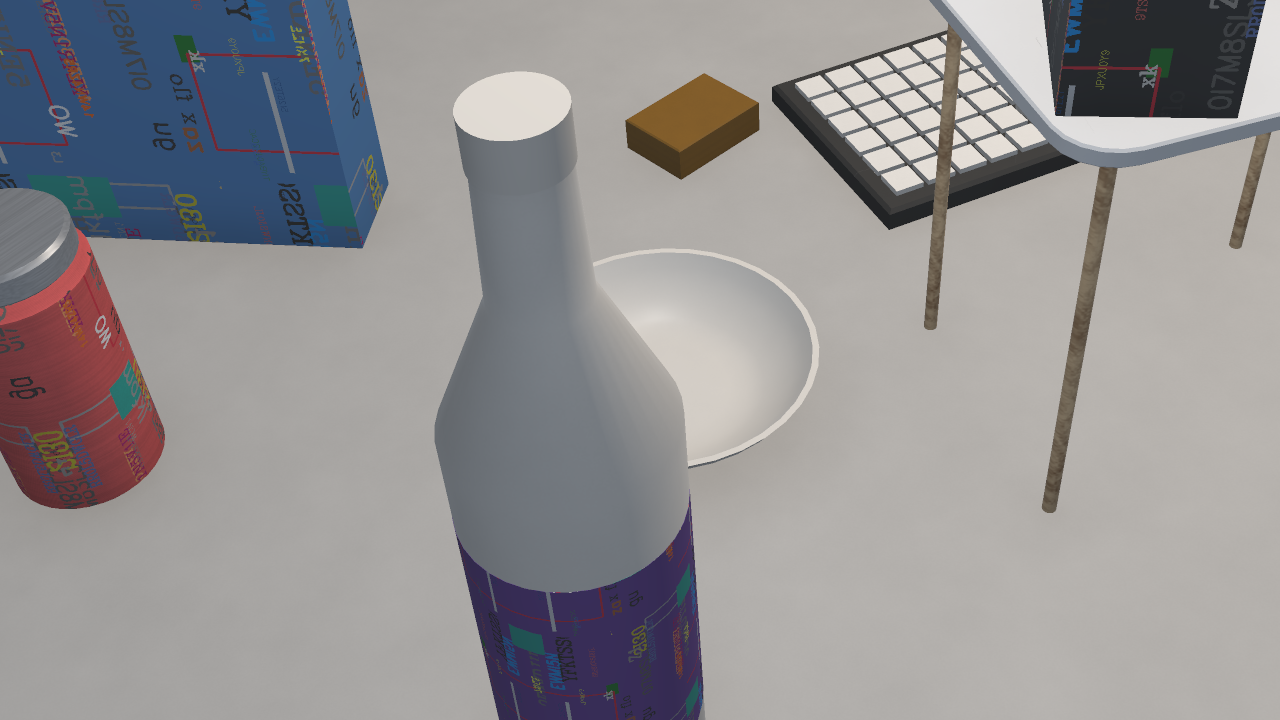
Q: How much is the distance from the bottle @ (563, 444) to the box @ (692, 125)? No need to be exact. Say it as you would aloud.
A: Forty-five centimetres.
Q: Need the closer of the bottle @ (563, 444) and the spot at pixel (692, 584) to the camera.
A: The bottle @ (563, 444).
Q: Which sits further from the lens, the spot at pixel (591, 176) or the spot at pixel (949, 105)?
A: The spot at pixel (591, 176).
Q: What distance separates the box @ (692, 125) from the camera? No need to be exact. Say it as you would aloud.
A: Eighty-six centimetres.
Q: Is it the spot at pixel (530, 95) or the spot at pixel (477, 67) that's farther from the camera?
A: The spot at pixel (477, 67).
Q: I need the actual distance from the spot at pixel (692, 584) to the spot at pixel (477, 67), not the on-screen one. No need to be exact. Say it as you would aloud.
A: Fifty-one centimetres.
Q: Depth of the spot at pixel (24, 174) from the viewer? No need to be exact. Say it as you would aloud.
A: Eighty-three centimetres.
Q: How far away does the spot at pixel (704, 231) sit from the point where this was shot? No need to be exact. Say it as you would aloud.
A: Eighty-three centimetres.
